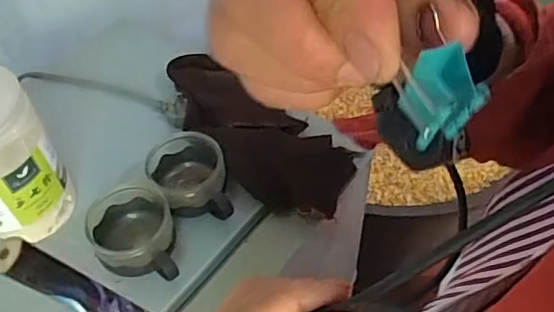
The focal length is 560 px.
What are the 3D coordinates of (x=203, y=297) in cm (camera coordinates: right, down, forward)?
(-6.9, 13.1, 51.5)

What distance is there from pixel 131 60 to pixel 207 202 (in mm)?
278

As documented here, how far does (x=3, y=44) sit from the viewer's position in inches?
30.37

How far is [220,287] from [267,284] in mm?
305

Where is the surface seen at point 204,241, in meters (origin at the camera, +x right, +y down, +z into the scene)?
(-0.070, 0.082, 0.536)

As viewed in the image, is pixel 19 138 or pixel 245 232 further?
pixel 245 232

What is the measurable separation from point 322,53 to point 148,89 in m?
0.567

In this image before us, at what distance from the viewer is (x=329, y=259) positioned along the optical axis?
0.549 m

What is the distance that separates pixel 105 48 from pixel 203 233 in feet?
1.050

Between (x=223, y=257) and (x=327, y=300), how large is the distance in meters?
0.332

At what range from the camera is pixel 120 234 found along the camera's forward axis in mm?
533

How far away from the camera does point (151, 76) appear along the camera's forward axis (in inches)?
27.48

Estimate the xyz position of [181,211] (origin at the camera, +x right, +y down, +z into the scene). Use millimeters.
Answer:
(-93, 54, 538)

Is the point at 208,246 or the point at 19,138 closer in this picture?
the point at 19,138

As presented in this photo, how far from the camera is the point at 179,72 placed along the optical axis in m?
0.654

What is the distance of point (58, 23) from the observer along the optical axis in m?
0.823

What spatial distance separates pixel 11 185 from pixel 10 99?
0.074 metres

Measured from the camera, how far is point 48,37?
0.820 metres

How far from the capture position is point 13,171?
0.474 m

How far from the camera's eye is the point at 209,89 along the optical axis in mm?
634
